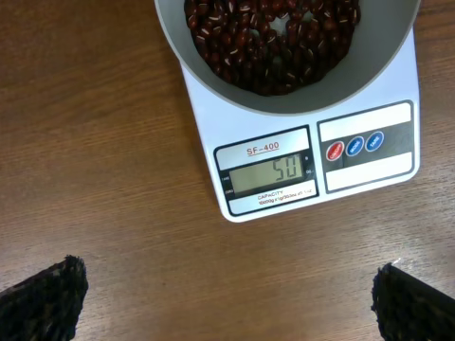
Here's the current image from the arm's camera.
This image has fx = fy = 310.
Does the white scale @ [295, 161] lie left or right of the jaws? Right
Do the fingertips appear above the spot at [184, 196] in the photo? No
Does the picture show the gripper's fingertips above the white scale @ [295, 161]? No
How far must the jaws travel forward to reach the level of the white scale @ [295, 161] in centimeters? About 13.0 cm
